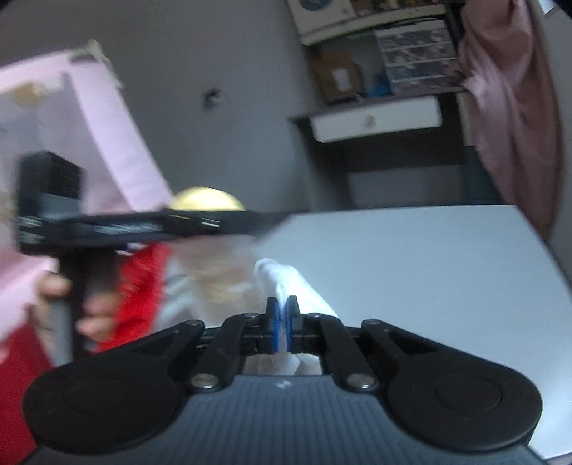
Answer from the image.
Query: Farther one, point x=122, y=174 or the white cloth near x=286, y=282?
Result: Point x=122, y=174.
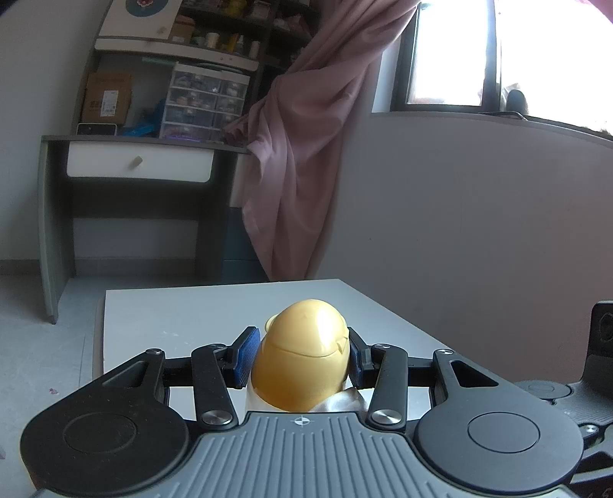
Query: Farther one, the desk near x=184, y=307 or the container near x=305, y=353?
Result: The desk.
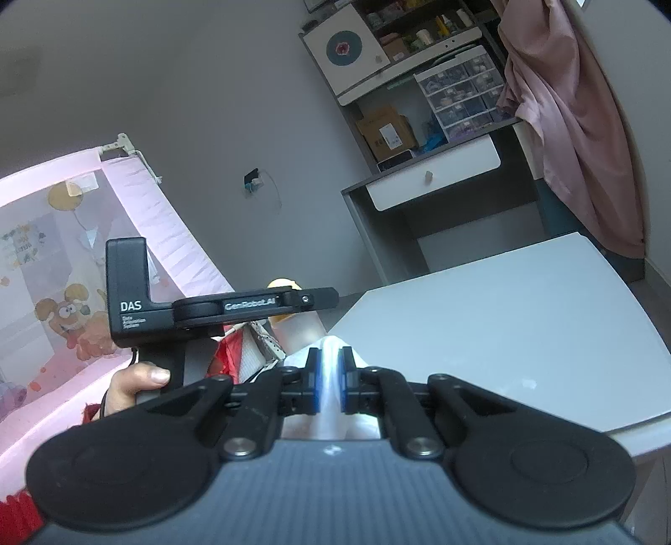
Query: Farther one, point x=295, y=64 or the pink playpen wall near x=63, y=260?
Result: Point x=295, y=64.
